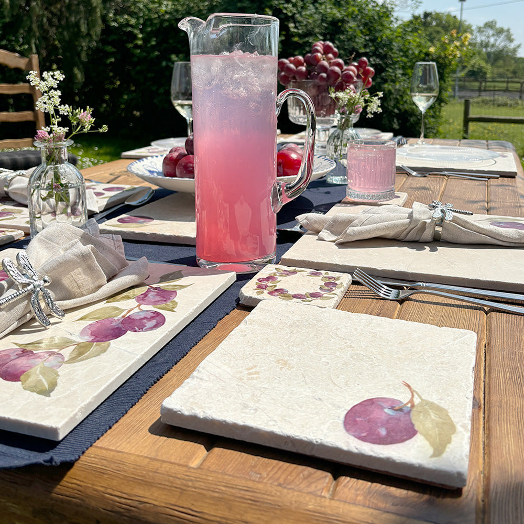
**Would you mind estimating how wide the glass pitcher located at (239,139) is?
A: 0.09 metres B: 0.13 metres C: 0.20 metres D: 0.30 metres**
B

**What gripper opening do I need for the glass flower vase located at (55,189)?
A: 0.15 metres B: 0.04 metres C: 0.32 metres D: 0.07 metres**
D

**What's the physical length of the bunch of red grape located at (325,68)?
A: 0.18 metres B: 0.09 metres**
A

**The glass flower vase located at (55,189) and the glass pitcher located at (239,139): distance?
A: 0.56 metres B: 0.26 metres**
B

